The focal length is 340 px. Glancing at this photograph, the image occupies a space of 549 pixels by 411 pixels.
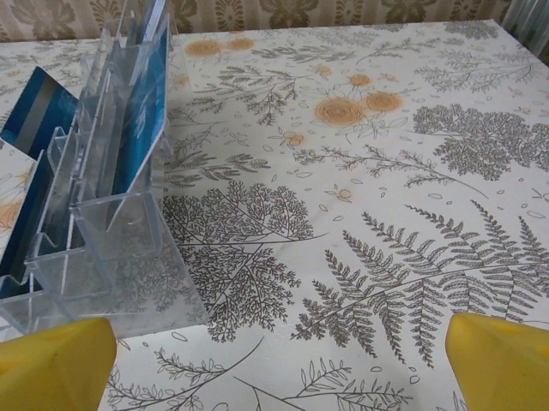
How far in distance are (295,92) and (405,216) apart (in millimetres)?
158

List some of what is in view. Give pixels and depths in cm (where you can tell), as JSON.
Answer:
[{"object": "rack", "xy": [103, 248], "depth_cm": 11.4}, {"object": "cards", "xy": [142, 111]}]

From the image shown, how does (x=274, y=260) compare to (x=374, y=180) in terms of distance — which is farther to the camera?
(x=374, y=180)

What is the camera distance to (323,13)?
15.74 inches

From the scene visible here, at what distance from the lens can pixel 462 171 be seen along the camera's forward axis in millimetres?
234

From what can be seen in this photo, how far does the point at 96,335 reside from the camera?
86mm

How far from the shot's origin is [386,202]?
0.217 m

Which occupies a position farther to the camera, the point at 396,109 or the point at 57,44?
the point at 57,44

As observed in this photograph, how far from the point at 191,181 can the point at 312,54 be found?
8.22 inches

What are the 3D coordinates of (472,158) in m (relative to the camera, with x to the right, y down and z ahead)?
(0.143, -0.034, 0.243)

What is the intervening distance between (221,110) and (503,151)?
8.84 inches

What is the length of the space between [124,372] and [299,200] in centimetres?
13.5

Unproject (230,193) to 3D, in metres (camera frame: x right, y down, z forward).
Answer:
(-0.031, -0.008, 0.226)

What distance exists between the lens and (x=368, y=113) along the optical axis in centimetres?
28.2

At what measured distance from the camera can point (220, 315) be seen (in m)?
0.171

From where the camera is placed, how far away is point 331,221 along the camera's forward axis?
0.684 ft

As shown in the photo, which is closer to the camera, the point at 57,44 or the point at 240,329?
the point at 240,329

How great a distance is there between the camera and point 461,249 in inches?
7.61
